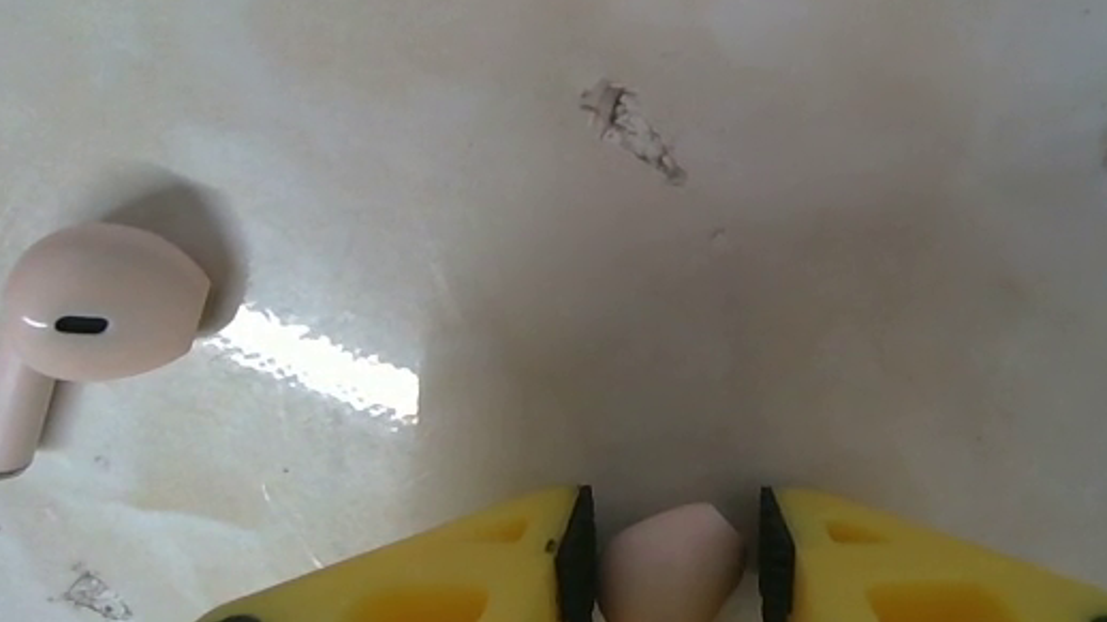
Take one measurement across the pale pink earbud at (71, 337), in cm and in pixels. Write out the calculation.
Real span: about 1.3 cm
Edge pixels: (17, 261), (102, 379)
Apparent span = sqrt((102 - 17)^2 + (379 - 261)^2) = 145 px
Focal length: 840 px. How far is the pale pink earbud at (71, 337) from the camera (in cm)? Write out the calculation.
Distance = focal length * real span / apparent span = 840 * 1.3 / 145 = 7.5 cm
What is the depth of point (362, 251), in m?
0.086
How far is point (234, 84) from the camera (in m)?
0.083
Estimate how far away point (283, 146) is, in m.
0.084
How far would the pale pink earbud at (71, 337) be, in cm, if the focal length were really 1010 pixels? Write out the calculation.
Distance = focal length * real span / apparent span = 1010 * 1.3 / 145 = 9.1 cm
